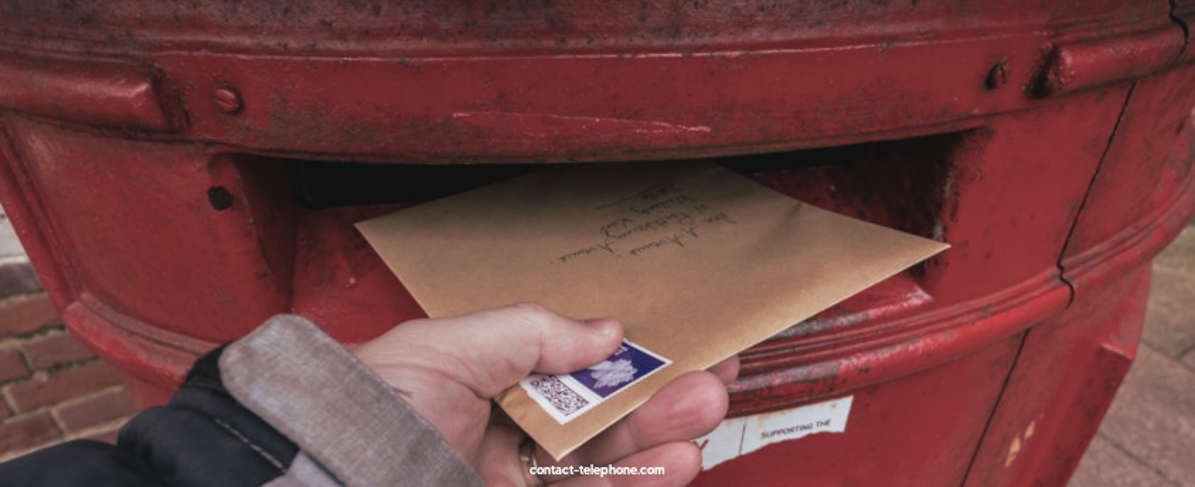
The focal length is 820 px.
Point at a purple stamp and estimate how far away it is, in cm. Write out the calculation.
Pixel: (592, 382)
Edge pixels: (535, 402), (663, 357)
Span in the image = sqrt((663 - 535)**2 + (402 - 357)**2) = 136 px
Actual span ~ 4.0 cm
Distance = focal length * actual span / span in the image = 820 * 4.0 / 136 = 24.1 cm
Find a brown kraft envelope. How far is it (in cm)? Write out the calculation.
Pixel: (637, 264)
Edge pixels: (387, 264), (943, 247)
Span in the image = sqrt((943 - 387)**2 + (264 - 247)**2) = 556 px
Actual span ~ 19.0 cm
Distance = focal length * actual span / span in the image = 820 * 19.0 / 556 = 28.0 cm
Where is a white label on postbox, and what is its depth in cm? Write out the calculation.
Pixel: (772, 429)
Edge pixels: (701, 449), (850, 408)
Span in the image = sqrt((850 - 701)**2 + (449 - 408)**2) = 155 px
Actual span ~ 5.6 cm
Distance = focal length * actual span / span in the image = 820 * 5.6 / 155 = 29.6 cm
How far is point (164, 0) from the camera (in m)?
0.205
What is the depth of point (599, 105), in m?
0.217
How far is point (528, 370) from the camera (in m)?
0.252
